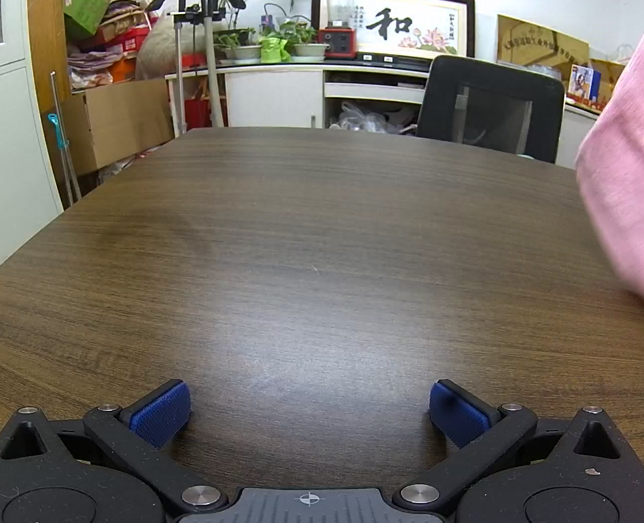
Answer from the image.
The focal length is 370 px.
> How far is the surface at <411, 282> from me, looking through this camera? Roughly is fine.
approx. 9 in
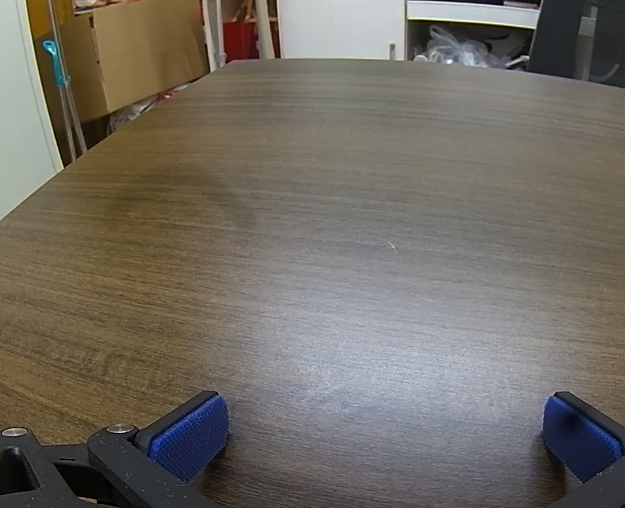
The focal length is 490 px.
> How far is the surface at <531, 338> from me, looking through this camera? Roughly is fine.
approx. 7 in
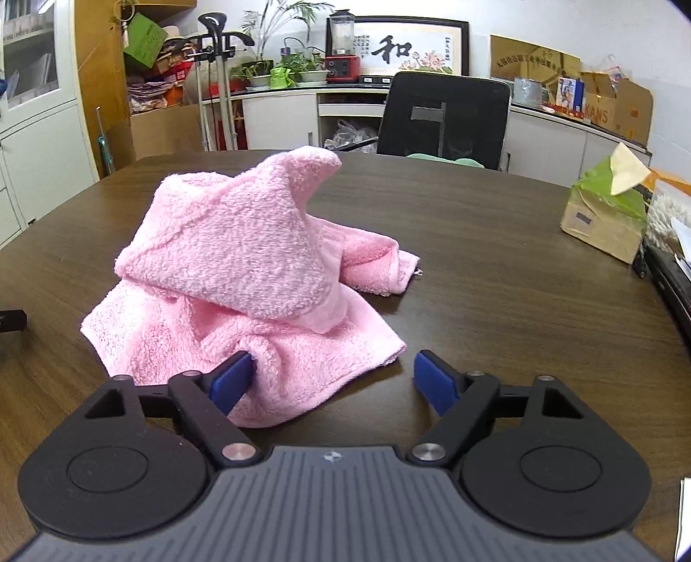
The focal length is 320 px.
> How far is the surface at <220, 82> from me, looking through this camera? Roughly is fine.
approx. 46 in
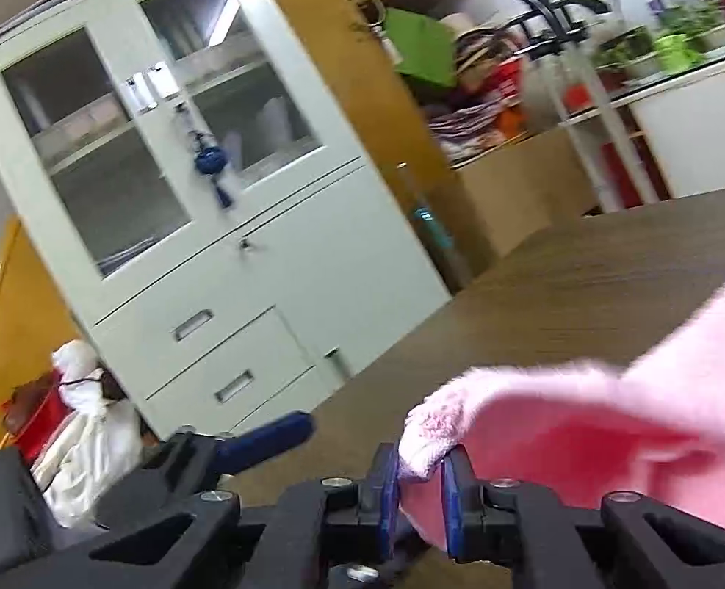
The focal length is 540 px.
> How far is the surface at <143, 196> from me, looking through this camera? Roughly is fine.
approx. 47 in
